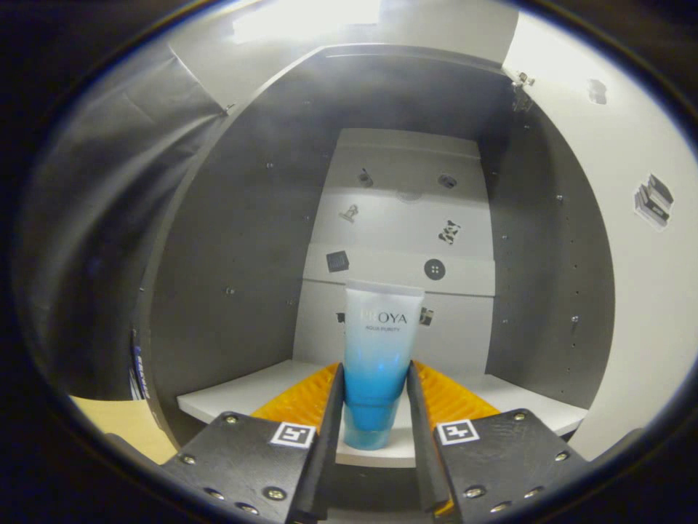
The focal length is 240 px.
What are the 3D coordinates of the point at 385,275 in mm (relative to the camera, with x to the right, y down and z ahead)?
(67, 28, 434)

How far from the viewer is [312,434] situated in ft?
0.204

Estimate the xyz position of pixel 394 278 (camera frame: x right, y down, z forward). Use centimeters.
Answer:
(8.3, 3.4, 43.1)

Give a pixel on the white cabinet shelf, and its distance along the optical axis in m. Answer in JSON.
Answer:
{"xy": [234, 397], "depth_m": 0.178}

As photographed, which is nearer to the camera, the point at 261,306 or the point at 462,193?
the point at 261,306

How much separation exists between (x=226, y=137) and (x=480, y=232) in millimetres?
472

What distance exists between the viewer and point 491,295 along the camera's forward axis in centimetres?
39.4

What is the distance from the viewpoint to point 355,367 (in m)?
0.123

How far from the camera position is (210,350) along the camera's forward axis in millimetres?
193

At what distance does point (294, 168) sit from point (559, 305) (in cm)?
43.1

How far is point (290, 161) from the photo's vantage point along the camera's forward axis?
32.5 centimetres

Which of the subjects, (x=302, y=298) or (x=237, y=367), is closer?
(x=237, y=367)

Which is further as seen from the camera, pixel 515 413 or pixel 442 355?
pixel 442 355

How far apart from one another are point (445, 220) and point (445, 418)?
44.6cm

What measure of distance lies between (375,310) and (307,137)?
382mm

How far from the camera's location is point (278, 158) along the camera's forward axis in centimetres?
29.0

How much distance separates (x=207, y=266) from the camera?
0.636ft

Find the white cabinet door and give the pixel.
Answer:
(641, 240)

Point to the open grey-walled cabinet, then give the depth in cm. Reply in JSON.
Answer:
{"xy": [234, 240], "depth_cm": 23.3}

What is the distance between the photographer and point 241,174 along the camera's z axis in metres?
0.221
